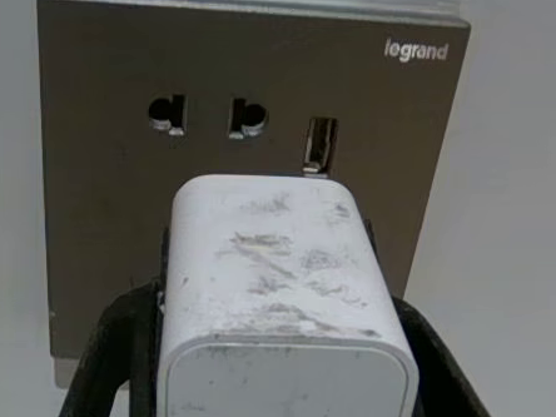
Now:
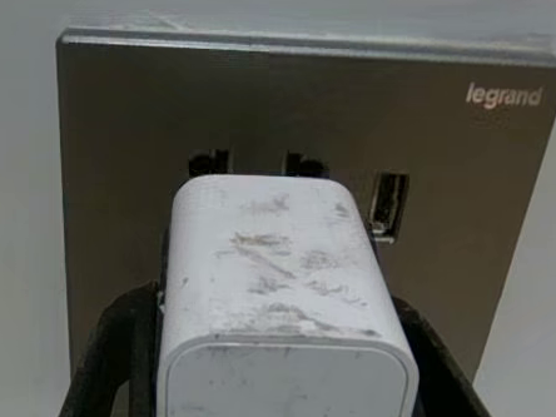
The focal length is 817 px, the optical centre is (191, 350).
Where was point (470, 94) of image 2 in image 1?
[387, 48]
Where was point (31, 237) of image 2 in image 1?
[15, 173]
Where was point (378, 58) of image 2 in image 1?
[310, 16]
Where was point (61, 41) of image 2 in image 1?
out of view
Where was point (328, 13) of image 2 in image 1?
out of view
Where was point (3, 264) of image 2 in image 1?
out of view
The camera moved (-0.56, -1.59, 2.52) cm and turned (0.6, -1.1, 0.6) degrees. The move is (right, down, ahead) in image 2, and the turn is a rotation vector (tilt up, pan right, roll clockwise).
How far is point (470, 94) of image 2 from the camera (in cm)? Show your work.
In image 1: (387, 48)
Lens distortion: small
Without the rotation = (387, 48) rotated by (-0.6, 1.1, -0.6) degrees = (400, 54)
Disparity in x = 400 - 470 = -70 px
Pixels from centre = 400 - 191 = 209 px
Depth = (focal length * move right - pixels from centre * move ahead) / disparity = (817 * (-0.56) - 209 * 2.52) / (-70) = (-457.52 - 526.68) / (-70) = -984.2 / (-70) = 14.1 cm
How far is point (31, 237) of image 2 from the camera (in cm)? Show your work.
In image 1: (15, 173)
Lens distortion: small
Without the rotation = (15, 173) rotated by (-0.6, 1.1, -0.6) degrees = (30, 184)
Disparity in y = 184 - 237 = -53 px
Pixels from centre = 184 - 350 = -166 px
Depth = (focal length * move down - pixels from centre * move ahead) / disparity = (817 * (-1.59) - (-166) * 2.52) / (-53) = (-1299.03 - (-418.32)) / (-53) = -880.71 / (-53) = 16.6 cm
